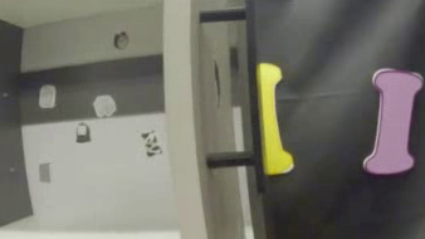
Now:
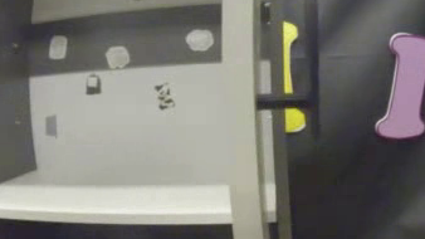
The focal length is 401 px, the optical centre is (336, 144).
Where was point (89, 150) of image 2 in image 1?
[82, 196]
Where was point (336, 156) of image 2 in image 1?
[324, 196]
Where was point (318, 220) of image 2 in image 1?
out of view
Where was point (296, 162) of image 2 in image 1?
[279, 205]
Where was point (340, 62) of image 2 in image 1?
[325, 101]
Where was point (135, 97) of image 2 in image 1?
[123, 144]
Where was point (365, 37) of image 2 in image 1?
[349, 75]
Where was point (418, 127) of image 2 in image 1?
[406, 162]
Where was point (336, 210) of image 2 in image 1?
out of view
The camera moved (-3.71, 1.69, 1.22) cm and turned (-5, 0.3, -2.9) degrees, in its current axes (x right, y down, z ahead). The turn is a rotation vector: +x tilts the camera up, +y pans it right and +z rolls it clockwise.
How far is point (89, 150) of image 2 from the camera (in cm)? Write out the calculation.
Match in image 1: (82, 196)
Lens distortion: too large to triangulate
Depth ≈ 68.3 cm
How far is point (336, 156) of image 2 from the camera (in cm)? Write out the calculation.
Match in image 1: (324, 196)
Lens distortion: too large to triangulate
Depth ≈ 104.8 cm
